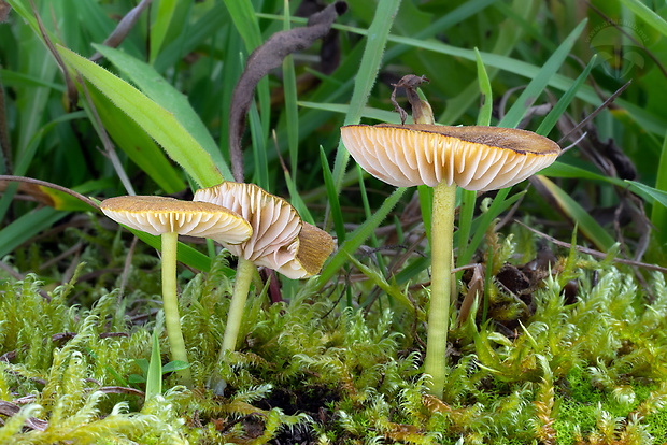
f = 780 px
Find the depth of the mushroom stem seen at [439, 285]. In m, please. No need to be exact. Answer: roughly 0.14 meters
